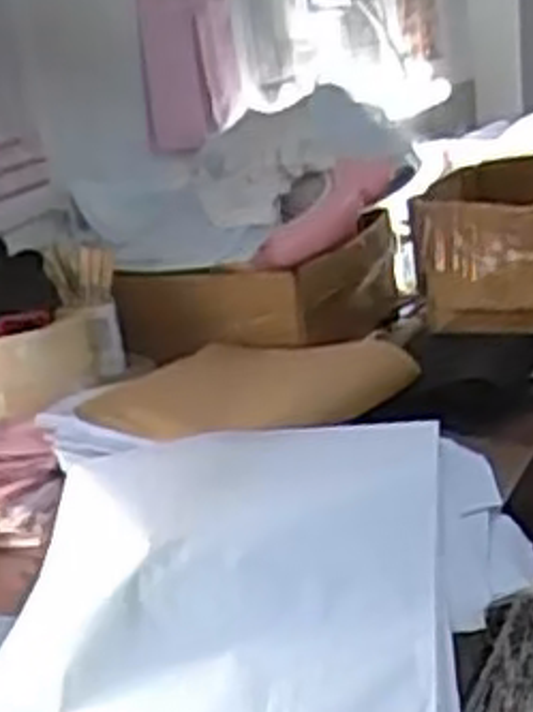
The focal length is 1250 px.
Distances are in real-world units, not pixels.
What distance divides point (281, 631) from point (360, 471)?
0.619 feet

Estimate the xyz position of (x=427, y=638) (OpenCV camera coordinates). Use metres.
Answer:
(0.110, 0.195, 0.847)

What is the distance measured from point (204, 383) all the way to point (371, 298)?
16.40 inches

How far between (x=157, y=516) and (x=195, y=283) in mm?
566

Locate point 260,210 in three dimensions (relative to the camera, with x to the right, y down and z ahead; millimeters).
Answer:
(-6, -169, 1546)

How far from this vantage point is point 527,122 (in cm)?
288.7

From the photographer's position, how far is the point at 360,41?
255.6 cm

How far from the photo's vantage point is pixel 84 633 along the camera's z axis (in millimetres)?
853

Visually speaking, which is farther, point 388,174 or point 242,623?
point 388,174

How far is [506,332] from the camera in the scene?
4.769ft

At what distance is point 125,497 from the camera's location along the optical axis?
1.007 m

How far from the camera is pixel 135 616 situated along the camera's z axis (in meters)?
0.864

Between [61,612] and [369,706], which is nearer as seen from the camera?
[369,706]

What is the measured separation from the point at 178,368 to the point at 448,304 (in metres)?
0.332

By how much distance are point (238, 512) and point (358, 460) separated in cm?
12.5

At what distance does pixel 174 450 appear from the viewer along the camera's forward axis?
1088mm

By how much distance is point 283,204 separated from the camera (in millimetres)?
1568

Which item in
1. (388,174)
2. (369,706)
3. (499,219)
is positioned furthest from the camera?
(388,174)

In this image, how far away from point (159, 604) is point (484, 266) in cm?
71.0

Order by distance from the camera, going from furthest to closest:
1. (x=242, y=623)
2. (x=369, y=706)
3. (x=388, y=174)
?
(x=388, y=174)
(x=242, y=623)
(x=369, y=706)

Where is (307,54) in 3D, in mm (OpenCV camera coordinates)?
(75, -512, 2273)

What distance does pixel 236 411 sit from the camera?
4.342 ft

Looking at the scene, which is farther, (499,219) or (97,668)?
(499,219)
